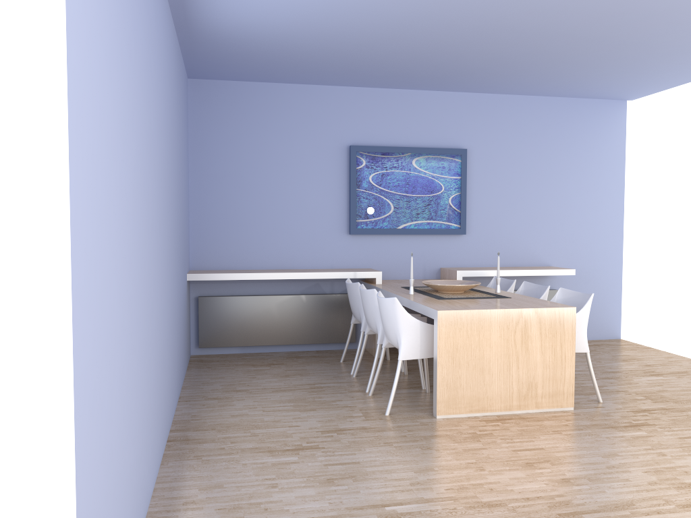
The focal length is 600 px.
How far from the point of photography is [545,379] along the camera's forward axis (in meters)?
4.09

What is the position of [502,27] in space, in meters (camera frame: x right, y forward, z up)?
(1.12, 4.28, 1.66)

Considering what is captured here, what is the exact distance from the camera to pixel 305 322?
604cm

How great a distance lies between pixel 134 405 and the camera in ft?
7.57

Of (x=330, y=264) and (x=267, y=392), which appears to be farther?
(x=330, y=264)

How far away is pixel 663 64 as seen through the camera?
17.2 feet

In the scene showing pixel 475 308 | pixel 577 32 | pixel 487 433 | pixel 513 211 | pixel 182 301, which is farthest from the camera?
pixel 513 211

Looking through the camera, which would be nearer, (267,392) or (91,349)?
(91,349)

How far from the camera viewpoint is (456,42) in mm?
4627

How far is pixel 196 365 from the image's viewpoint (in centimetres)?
548

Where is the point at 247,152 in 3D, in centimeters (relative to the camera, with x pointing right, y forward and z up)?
(-97, 592, 105)

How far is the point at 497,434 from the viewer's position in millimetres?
3650

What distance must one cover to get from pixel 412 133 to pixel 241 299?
8.03 feet

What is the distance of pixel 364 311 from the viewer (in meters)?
4.84

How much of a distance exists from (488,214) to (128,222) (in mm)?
4870

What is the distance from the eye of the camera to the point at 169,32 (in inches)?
152

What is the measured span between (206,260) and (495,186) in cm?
314

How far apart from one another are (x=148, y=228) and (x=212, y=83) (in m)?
3.47

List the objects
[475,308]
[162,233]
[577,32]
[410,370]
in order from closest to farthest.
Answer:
1. [162,233]
2. [475,308]
3. [577,32]
4. [410,370]

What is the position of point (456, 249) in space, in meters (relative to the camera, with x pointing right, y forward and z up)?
(1.19, 6.40, 0.10)

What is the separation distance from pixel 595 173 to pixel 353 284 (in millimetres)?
3305

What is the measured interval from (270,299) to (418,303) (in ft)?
6.81

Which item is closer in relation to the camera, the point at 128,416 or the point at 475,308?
the point at 128,416
